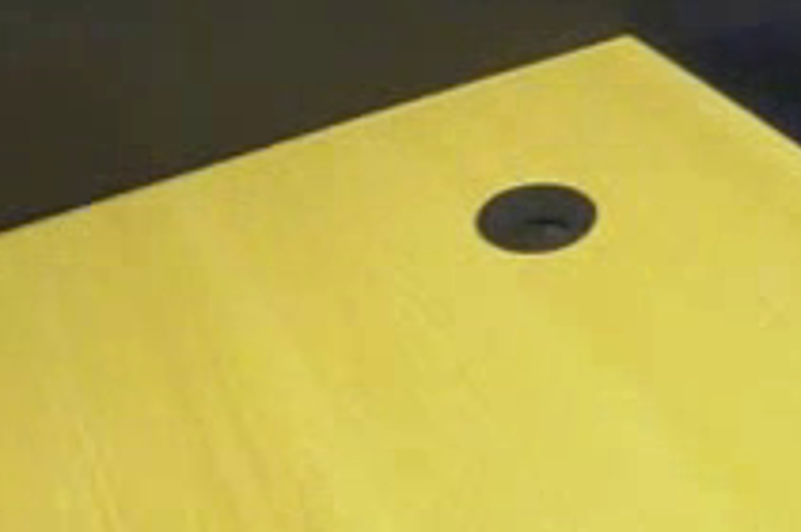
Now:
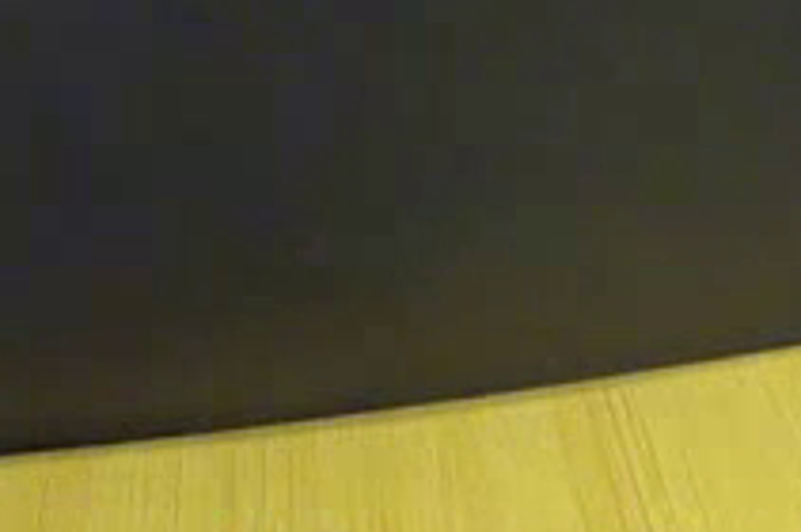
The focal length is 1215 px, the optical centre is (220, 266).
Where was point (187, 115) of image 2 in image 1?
out of view
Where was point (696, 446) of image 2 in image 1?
out of view
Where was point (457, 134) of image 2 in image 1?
out of view
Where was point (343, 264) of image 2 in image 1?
out of view
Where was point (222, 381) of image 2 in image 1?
out of view
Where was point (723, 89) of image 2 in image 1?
out of view
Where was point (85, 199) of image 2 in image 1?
out of view
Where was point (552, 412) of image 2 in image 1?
out of view
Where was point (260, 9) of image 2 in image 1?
out of view
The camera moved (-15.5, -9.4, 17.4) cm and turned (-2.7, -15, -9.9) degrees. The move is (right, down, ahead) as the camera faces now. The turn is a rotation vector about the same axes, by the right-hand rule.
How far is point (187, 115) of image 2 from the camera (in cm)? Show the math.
Same point in image 1: out of view, so can't triangulate
Depth by eye: about 34.0 cm
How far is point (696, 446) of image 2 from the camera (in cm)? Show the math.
Same point in image 1: out of view, so can't triangulate
Depth by eye: about 40.5 cm
